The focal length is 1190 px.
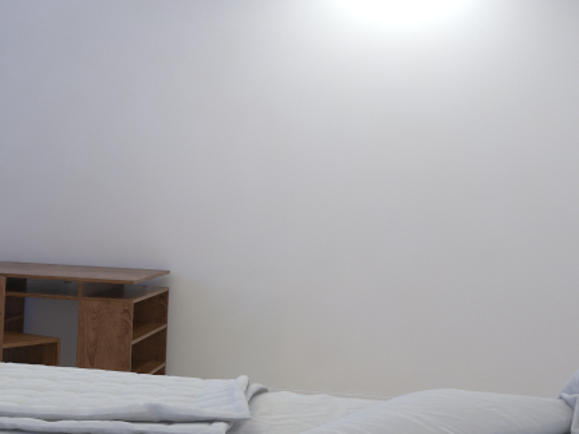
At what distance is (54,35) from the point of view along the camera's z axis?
5443mm

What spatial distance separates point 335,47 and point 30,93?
143 cm

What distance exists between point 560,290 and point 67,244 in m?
2.19

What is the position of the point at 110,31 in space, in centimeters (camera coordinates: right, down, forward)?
(-83, -86, 542)

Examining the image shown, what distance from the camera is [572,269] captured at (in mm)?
5239

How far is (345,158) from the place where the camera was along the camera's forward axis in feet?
17.5

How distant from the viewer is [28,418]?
79.1 inches

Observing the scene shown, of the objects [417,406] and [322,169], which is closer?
[417,406]

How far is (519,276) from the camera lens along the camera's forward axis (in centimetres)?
526

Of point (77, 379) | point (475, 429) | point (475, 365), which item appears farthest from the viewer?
point (475, 365)

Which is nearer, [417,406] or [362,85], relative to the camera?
[417,406]

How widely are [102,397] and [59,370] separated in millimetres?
435

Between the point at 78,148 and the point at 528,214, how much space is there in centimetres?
203

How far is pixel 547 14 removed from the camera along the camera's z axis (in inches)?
206

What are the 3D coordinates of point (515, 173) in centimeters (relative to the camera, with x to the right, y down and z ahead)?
(97, -19, 526)

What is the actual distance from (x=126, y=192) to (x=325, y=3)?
1240 mm

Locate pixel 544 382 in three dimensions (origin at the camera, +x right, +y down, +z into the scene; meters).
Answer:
(1.08, 0.70, 5.25)

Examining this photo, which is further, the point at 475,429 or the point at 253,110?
the point at 253,110

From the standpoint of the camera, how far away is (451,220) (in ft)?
17.3

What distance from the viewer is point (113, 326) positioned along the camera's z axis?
4652mm

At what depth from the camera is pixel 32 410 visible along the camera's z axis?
2.05 m

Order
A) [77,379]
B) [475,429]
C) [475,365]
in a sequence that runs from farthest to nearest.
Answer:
[475,365] > [77,379] > [475,429]

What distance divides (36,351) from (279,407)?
251cm
